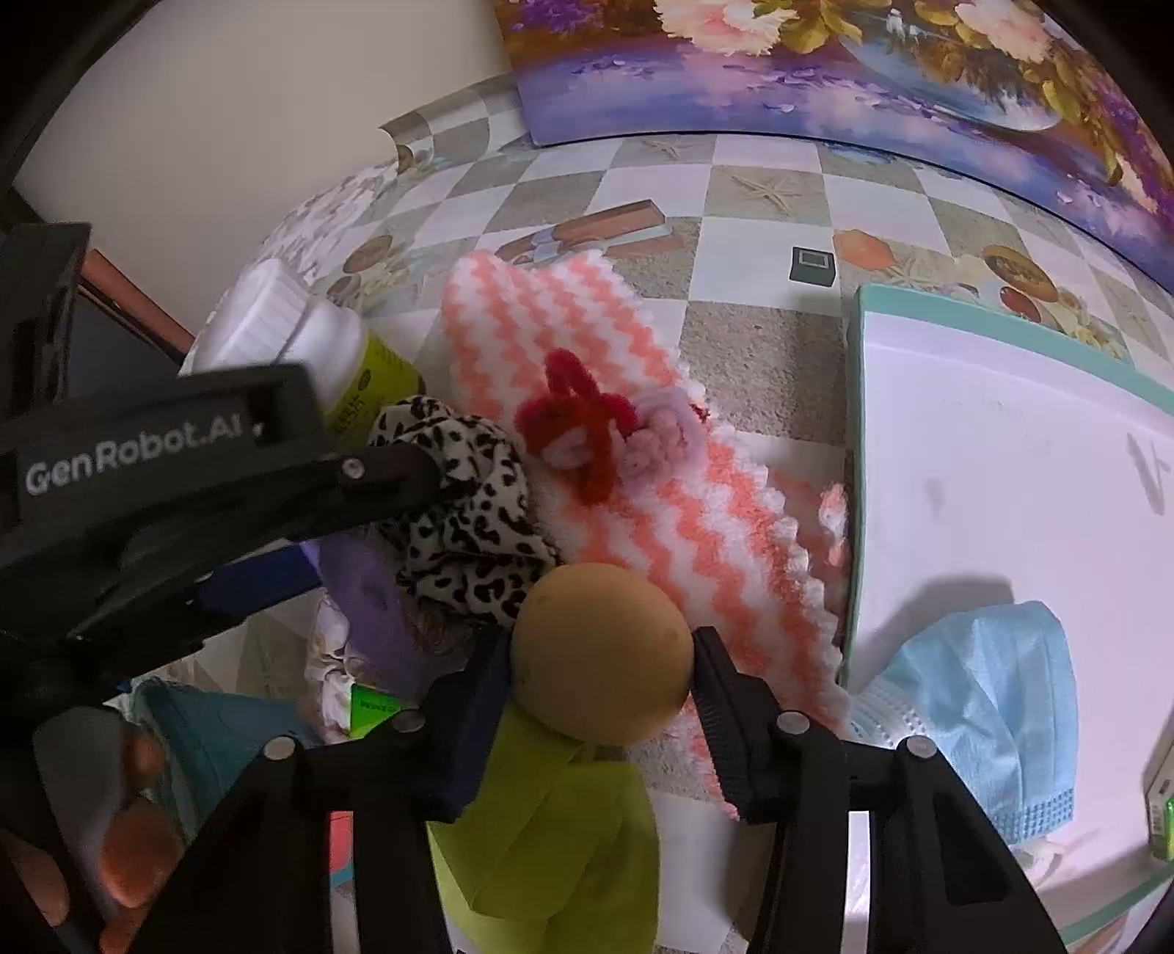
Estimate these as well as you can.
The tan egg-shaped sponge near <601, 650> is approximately 4.4cm in width.
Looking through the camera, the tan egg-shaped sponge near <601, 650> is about 10.3cm away.
